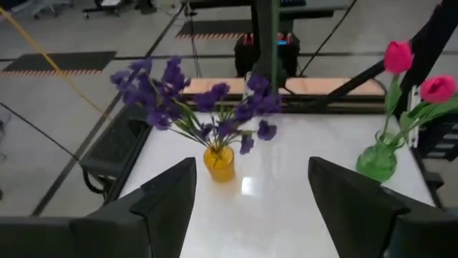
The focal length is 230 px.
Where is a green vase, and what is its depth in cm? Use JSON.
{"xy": [377, 161], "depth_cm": 47.9}
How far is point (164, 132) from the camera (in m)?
0.72
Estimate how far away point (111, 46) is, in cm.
319.3
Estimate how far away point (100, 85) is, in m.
2.59
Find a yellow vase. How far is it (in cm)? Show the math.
Position in the image: (218, 161)
Opposite edges: (207, 166), (233, 163)
Apparent size = √((233 - 207)² + (166 - 163)²) = 26 px
Real size ≈ 6.0 cm
Depth = focal length · real size / apparent size = 230 · 6.0 / 26 = 53.1 cm
